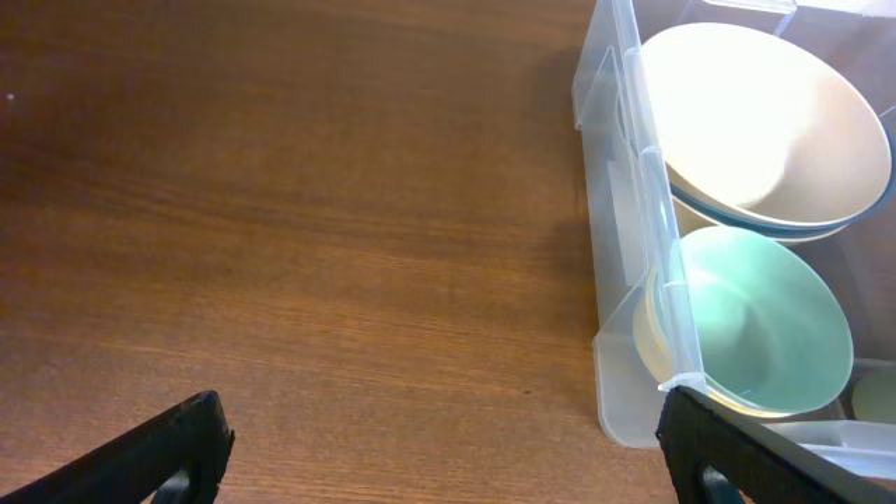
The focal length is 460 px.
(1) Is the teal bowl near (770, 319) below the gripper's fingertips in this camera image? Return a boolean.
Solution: False.
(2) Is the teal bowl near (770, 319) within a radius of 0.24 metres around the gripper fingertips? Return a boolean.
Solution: false
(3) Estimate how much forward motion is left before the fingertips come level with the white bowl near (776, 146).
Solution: That'd be 33.1 centimetres.
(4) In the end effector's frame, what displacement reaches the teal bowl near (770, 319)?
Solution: Go 22.3 centimetres to the right, 10.6 centimetres down and 19.0 centimetres forward.
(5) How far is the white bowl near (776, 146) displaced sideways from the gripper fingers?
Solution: That's 29.1 centimetres to the right.
